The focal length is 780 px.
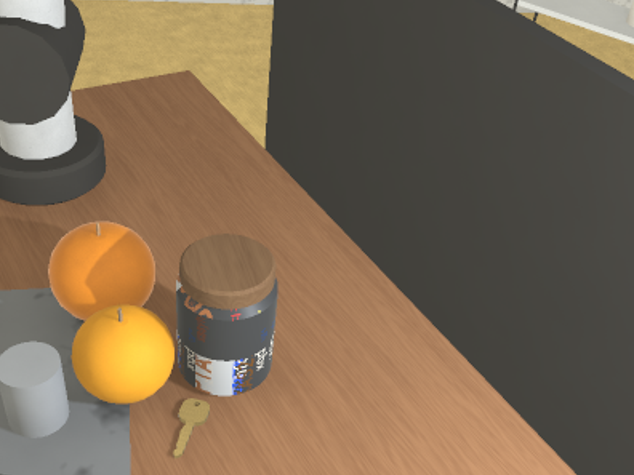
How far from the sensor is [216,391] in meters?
0.521

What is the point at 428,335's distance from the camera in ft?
1.964

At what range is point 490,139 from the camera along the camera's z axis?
2.186ft

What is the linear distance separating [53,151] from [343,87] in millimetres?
318

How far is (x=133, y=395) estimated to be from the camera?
0.491 metres

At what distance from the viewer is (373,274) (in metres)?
0.650

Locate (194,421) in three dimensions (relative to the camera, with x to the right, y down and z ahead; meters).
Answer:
(-0.081, 0.122, 0.507)

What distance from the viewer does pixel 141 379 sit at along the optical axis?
486mm

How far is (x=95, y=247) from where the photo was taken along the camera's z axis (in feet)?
1.758

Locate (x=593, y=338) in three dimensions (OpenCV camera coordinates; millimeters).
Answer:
(221, 81, 620)

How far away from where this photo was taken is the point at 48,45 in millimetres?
596

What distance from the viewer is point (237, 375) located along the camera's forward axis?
1.683 feet

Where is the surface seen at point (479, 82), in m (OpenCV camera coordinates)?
(0.136, -0.129, 0.661)
